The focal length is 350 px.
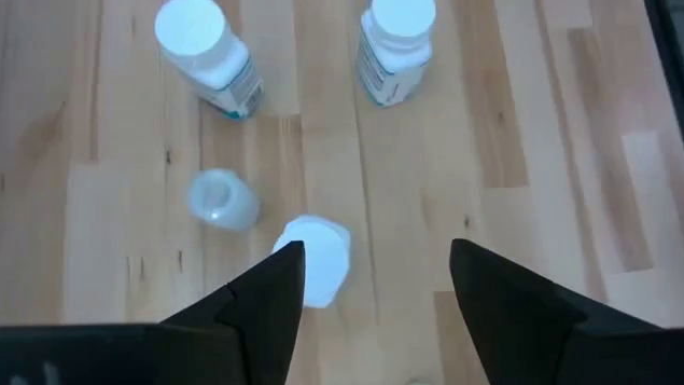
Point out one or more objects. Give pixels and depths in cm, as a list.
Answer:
- small white-capped bottle [316,257]: 17.5 cm

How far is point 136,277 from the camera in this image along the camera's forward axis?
0.818ft

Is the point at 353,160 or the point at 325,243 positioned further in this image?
the point at 353,160

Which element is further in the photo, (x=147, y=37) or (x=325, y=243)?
(x=147, y=37)

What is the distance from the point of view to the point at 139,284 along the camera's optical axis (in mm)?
248

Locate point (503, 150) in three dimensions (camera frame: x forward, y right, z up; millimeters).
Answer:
(282, 131, 34)

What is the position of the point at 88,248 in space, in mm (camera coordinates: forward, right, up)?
(252, -183, -41)

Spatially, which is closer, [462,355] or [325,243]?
[325,243]

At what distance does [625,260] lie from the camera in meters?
0.27

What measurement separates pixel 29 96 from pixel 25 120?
20mm

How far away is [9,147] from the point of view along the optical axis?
0.26 meters

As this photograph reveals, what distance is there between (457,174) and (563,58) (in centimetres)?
14.7

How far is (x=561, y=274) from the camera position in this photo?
10.39 inches

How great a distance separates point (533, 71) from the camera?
0.976 ft

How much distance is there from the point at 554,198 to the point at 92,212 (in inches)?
13.97

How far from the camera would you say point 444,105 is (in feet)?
0.94

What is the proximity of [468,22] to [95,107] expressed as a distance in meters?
0.32

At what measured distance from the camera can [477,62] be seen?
0.30m
